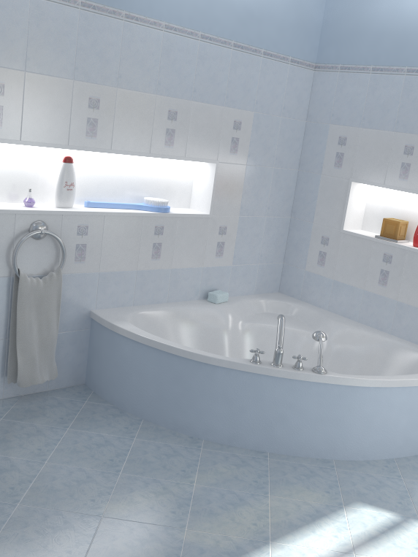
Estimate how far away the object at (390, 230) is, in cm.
408.2
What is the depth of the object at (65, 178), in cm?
345.2
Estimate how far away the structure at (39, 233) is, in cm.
330.5
